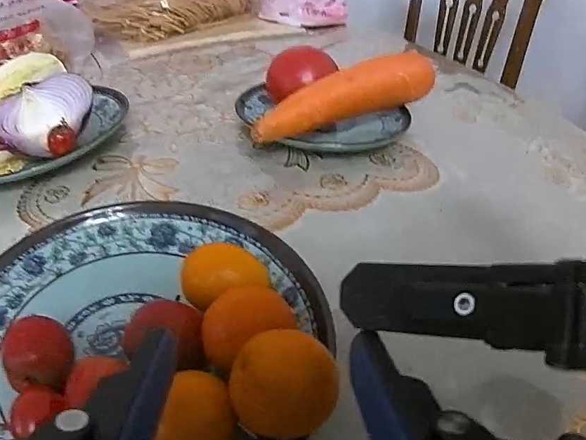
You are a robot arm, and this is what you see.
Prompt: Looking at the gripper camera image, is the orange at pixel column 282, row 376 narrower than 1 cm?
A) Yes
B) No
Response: B) No

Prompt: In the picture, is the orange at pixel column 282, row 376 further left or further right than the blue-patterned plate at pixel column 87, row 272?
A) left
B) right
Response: B) right

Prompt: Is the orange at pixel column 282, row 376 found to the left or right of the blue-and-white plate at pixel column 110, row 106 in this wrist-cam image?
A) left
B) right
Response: B) right

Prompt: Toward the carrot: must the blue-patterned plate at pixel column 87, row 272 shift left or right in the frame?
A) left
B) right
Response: B) right

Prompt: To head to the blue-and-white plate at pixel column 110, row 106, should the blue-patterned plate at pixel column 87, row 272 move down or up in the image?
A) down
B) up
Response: B) up

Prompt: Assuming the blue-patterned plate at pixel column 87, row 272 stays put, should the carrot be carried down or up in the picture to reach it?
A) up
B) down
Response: B) down

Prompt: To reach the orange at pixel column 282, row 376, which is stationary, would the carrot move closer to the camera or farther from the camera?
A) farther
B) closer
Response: B) closer

